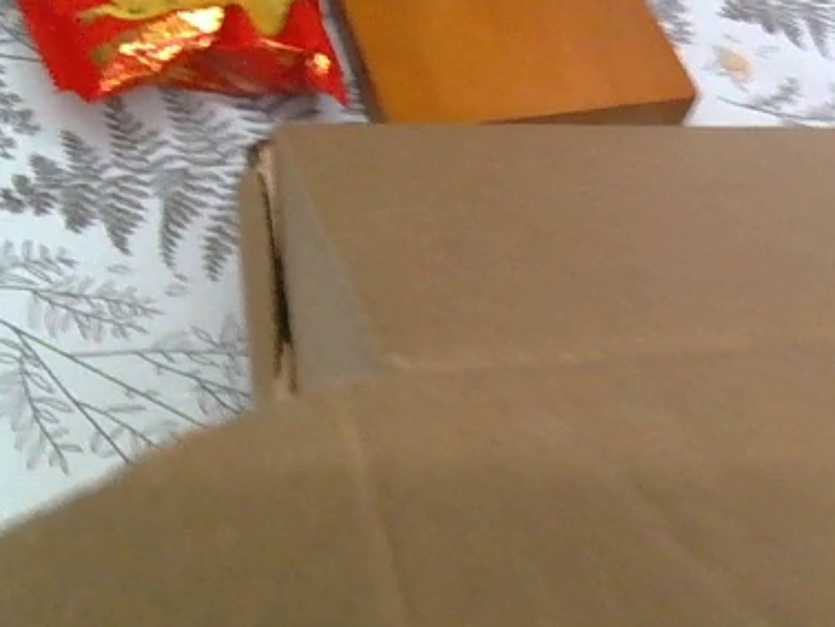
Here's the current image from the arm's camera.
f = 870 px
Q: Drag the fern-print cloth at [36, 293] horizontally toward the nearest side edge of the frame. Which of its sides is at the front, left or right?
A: Left
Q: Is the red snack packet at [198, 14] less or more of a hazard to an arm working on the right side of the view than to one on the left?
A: Less
